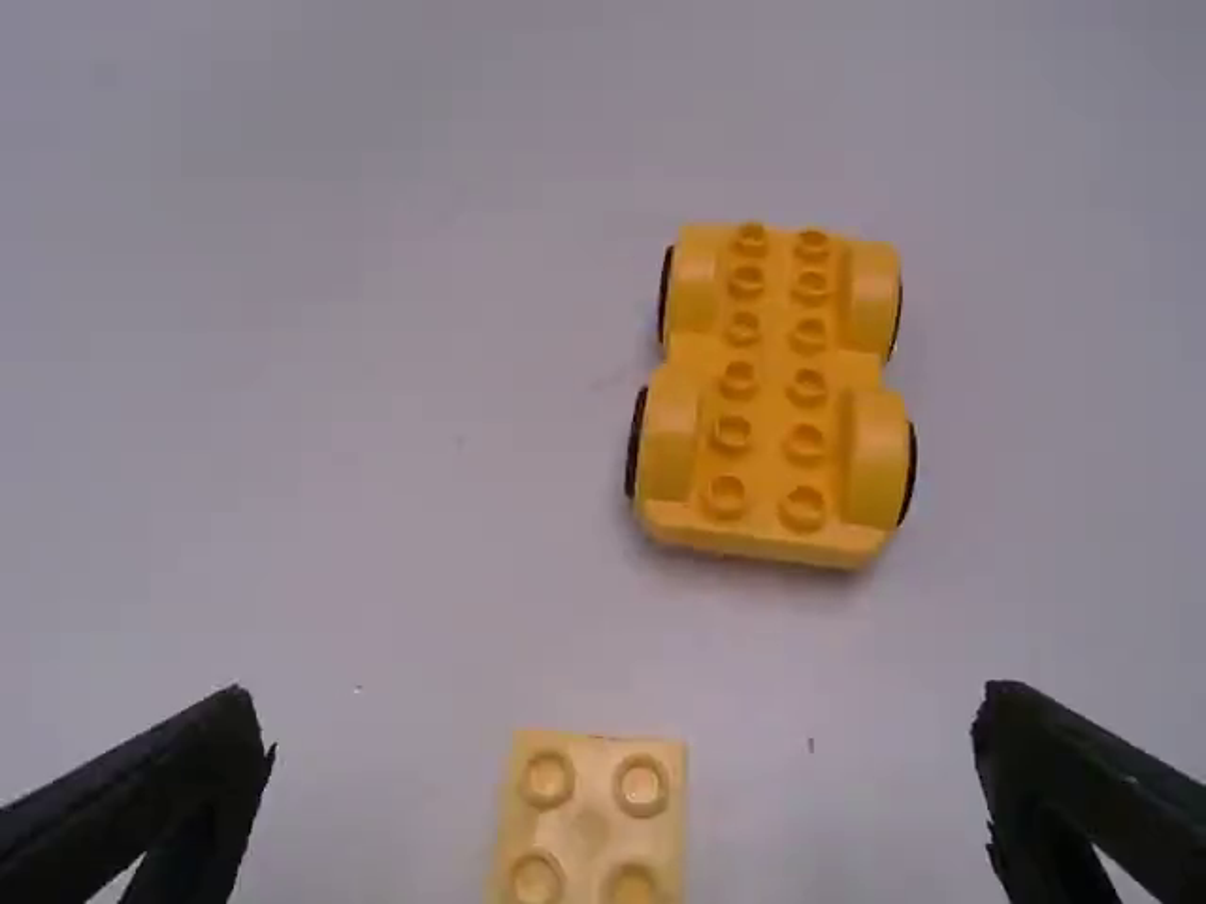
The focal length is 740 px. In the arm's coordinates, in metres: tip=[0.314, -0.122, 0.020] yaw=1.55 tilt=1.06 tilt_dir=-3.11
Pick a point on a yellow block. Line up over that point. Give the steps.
Yellow block: pixel (592, 805)
Going straight down, the gripper lands at: (644, 787)
Gap right in the picture ≈ -0.009 m
Gap up in the picture ≈ -0.002 m
Picture right, in the arm's axes = (cos(yaw), sin(yaw)) = (cos(1.55), sin(1.55)) = (0.021, 1.000)
Picture up, in the arm's axes = (-sin(yaw), cos(yaw)) = (-1.000, 0.021)
Move = gap right × picture right + gap up × picture up = -0.009 × (0.021, 1.000) + (-0.002) × (-1.000, 0.021) = (0.002, -0.009) m
Target = tip + move = (0.314, -0.122) + (0.002, -0.009) = (0.316, -0.131) m
Distance to move = √(0.002² + (-0.009)²) = 0.009 m
Lined up before the move (within 0.02 m)? 0.009 < 0.02, so yes
